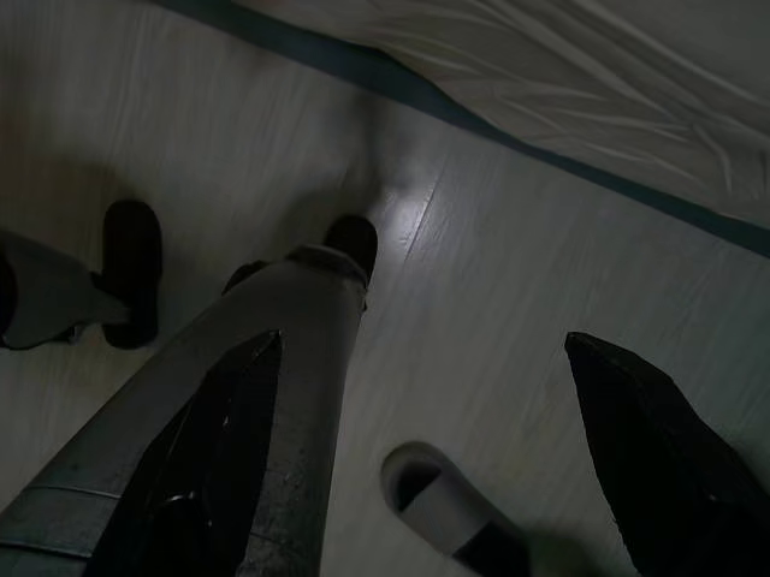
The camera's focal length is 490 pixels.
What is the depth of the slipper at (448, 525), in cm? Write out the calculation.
Real size: about 10.3 cm
Edges: (430, 545), (480, 493)
Apparent size = sqrt((480 - 430)^2 + (545 - 493)^2) = 72 px
Depth = focal length * real size / apparent size = 490 * 10.3 / 72 = 70.1 cm
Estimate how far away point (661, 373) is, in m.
0.09
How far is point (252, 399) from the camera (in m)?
0.09
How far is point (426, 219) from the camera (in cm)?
60.1
